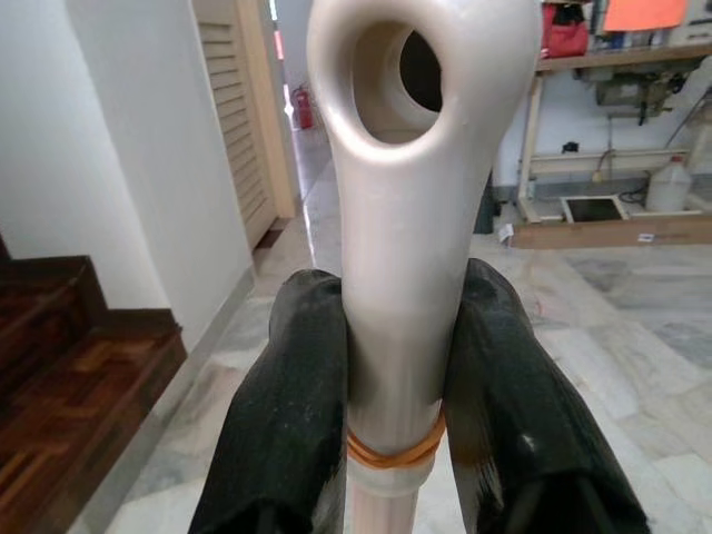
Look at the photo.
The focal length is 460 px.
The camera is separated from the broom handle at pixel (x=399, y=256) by 6.8 cm.
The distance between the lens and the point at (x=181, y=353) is 125.4 cm.
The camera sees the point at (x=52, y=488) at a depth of 82.1 cm.
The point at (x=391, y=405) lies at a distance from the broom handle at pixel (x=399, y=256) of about 3.2 cm.
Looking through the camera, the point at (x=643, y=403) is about 105.2 cm away.
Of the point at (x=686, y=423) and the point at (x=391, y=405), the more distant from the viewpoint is the point at (x=686, y=423).
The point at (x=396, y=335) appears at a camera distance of 7.5 cm.
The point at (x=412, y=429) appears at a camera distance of 9.2 cm.
